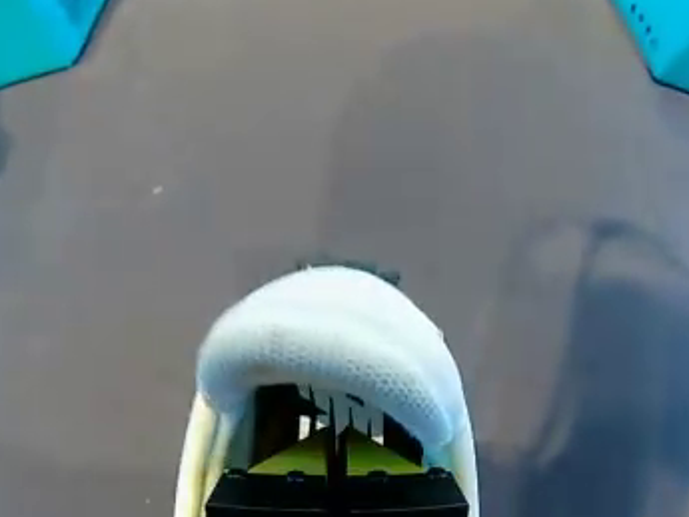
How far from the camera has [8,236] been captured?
0.183m

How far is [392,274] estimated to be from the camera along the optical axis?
7.19 inches

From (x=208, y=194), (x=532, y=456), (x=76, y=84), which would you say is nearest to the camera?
(x=532, y=456)

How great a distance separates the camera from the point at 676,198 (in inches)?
7.97

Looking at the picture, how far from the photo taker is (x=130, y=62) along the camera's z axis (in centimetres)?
21.6

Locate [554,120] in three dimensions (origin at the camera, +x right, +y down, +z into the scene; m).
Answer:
(0.120, -0.080, 0.211)

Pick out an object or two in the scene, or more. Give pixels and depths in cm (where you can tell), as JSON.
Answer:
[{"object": "dark worktop", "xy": [332, 106], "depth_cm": 20.7}, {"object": "white shoe", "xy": [324, 334]}]

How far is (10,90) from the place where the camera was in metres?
0.213

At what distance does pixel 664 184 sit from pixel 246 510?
0.274 m

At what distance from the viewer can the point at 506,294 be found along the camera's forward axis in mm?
182

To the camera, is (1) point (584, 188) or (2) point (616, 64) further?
(2) point (616, 64)

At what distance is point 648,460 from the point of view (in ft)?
0.523

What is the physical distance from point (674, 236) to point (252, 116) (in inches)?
9.86

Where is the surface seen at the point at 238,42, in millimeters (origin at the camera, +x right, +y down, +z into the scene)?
(-62, -128, 220)

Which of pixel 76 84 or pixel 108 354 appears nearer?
pixel 108 354

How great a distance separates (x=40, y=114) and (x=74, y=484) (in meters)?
0.218

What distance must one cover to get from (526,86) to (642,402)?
0.614 ft

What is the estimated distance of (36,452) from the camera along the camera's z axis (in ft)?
0.500
